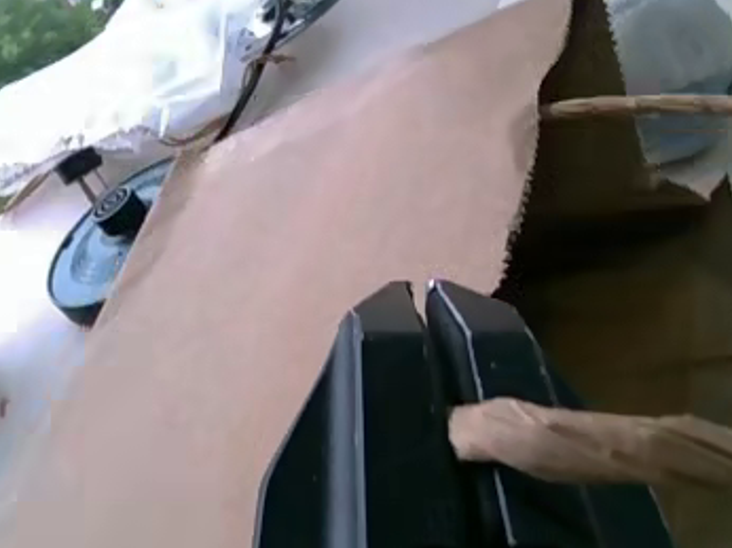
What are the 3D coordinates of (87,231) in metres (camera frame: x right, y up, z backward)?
(-0.166, 0.025, -0.497)

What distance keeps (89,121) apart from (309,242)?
43.1 centimetres

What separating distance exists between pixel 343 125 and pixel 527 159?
0.271 ft

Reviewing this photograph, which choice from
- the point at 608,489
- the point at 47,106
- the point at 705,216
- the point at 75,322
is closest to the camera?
the point at 608,489

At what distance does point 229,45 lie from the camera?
545mm

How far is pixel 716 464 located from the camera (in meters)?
0.06

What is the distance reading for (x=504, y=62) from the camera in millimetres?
177

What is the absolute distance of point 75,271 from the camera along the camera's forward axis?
1.553ft

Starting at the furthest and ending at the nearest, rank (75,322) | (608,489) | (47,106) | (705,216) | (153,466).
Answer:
(47,106) > (75,322) > (705,216) > (153,466) > (608,489)

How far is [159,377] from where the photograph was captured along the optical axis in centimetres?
19.8

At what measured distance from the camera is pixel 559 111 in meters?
0.17

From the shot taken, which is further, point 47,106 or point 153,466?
point 47,106

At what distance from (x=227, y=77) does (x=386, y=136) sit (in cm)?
36.6

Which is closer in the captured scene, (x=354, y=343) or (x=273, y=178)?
(x=354, y=343)

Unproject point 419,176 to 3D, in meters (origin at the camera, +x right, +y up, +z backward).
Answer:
(0.011, 0.020, -0.169)

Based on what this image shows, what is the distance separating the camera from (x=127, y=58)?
0.60 meters

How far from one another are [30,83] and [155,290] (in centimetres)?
51.9

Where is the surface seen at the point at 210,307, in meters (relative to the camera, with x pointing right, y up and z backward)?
(-0.038, -0.008, -0.204)

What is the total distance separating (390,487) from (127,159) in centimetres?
54.7

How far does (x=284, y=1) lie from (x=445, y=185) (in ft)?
1.57

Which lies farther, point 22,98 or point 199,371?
point 22,98

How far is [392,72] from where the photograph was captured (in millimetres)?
216

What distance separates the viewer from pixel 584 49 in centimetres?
17.8
